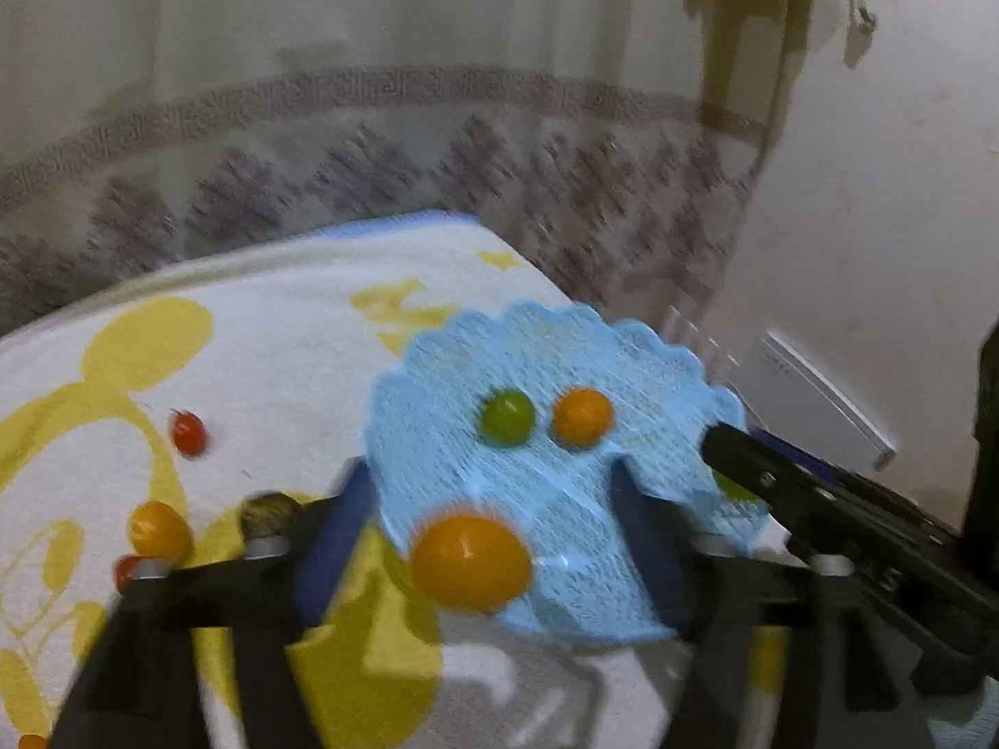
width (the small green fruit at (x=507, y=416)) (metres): 0.034
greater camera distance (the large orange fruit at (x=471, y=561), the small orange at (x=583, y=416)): small orange
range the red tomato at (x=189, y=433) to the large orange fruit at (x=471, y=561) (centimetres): 22.2
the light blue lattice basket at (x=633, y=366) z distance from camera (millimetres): 280
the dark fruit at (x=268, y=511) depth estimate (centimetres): 18.7
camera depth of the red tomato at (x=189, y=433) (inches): 8.5
